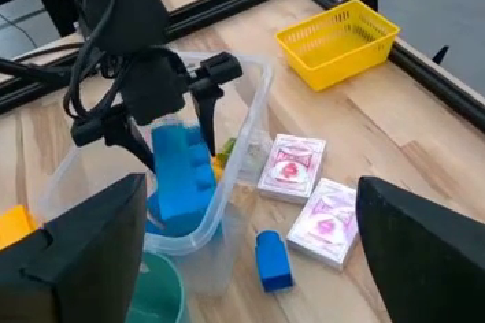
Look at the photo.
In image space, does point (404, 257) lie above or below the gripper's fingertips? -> Below
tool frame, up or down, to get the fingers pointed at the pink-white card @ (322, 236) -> Down
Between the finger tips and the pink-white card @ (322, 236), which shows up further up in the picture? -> The finger tips
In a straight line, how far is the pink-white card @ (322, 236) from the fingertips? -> About 40.9 cm
